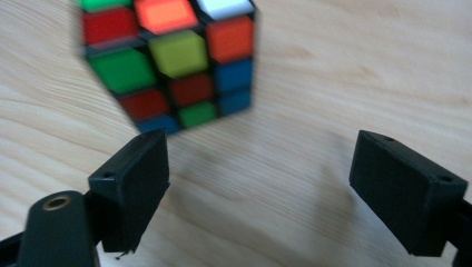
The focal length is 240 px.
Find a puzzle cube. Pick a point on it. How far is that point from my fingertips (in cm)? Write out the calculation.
Where the fingertips would meet: pixel (254, 147), depth ~ 11.2 cm
Puzzle cube: pixel (169, 47), depth ~ 7.5 cm
Ahead = object depth - fingertip depth = 7.5 - 11.2 = -3.7 cm
Right of the fingertips ~ -2.9 cm
Down from the fingertips ~ -3.3 cm
Total distance = sqrt(ahead**2 + right**2 + down**2) = sqrt((-3.7)**2 + (-2.9)**2 + (-3.3)**2) = 5.7 cm
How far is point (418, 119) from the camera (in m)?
0.120
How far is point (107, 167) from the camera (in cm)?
6.4
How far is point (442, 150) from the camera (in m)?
0.112
